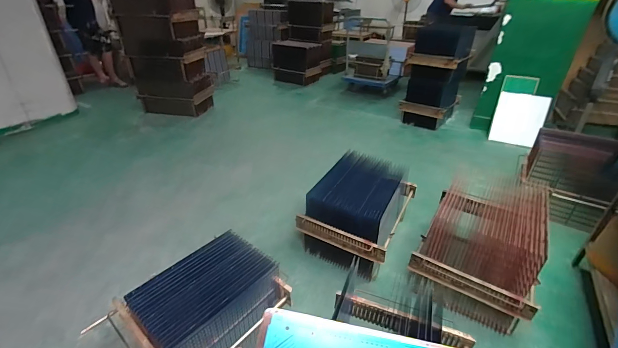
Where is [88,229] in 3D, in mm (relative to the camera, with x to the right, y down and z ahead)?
(-1075, 272, 1496)

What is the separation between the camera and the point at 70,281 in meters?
1.267

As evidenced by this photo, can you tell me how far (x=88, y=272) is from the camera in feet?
4.269

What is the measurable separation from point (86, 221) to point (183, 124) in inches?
48.53

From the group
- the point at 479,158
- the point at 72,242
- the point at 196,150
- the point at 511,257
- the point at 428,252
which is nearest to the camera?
the point at 511,257

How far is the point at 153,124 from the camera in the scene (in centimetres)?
250.3

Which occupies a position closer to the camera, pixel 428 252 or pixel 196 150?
pixel 428 252

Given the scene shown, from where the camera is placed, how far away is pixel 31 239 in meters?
1.456

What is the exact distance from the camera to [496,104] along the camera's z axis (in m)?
2.317

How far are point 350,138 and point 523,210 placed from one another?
4.831 feet

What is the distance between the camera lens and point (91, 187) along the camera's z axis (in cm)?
174.5

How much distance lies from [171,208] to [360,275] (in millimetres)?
1062

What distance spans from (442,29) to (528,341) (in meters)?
2.004

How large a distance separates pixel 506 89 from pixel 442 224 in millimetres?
1731

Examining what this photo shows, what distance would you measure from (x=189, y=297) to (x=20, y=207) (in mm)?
1402

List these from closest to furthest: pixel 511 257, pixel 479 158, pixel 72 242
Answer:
pixel 511 257
pixel 72 242
pixel 479 158

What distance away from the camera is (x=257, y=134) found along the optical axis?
259.1 cm

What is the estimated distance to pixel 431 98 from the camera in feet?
7.927

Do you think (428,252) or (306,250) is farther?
(306,250)

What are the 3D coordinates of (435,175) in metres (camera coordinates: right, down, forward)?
(0.839, 0.008, 2.028)

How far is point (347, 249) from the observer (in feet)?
3.965

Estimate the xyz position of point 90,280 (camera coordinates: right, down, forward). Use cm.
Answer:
(-89.8, 43.7, 126.0)

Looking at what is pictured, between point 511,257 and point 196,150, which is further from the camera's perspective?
point 196,150
